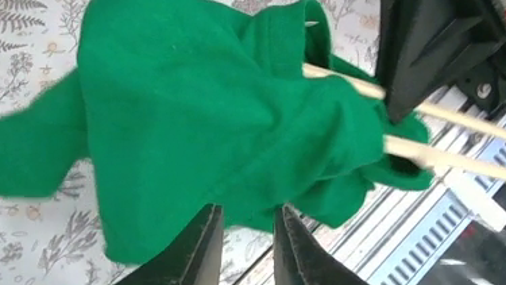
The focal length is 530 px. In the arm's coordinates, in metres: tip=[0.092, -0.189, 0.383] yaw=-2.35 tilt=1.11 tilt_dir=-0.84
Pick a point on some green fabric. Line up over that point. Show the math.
Green fabric: pixel (192, 110)
Going straight down, the gripper lands at: (200, 257)
Gap right in the picture ~ -0.015 m
Gap up in the picture ~ 0.050 m
Picture right, in the arm's axes = (cos(yaw), sin(yaw)) = (cos(-2.35), sin(-2.35)) = (-0.703, -0.711)
Picture up, in the arm's axes = (-sin(yaw), cos(yaw)) = (0.711, -0.703)
Move = gap right * picture right + gap up * picture up = -0.015 * (-0.703, -0.711) + 0.050 * (0.711, -0.703) = (0.046, -0.024) m
New position = tip + move = (0.092, -0.189) + (0.046, -0.024) = (0.138, -0.213) m
Distance to move = sqrt(0.046**2 + (-0.024)**2) = 0.052 m
Lined up to begin with (within 0.02 m)? 0.052 >= 0.02, so no
